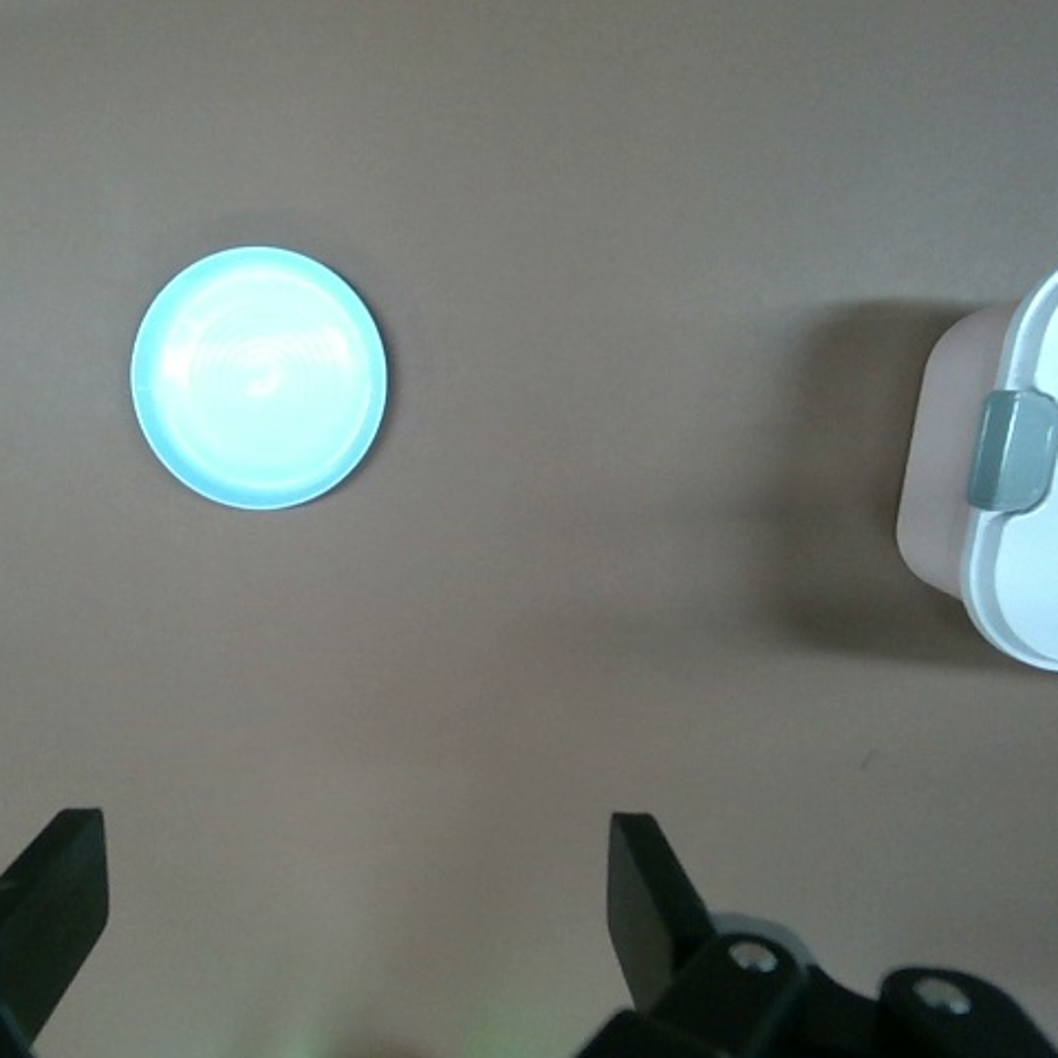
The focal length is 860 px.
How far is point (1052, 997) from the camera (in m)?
0.667
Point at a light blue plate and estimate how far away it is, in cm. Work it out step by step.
Position in the image: (258, 380)
Endpoints: (257, 247), (257, 508)
Size in the image = 508 - 247 = 261 px
Physical size ~ 18.5 cm
Depth = focal length * physical size / size in the image = 860 * 18.5 / 261 = 61.0 cm
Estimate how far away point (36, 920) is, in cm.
12.2
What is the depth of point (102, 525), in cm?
65.1
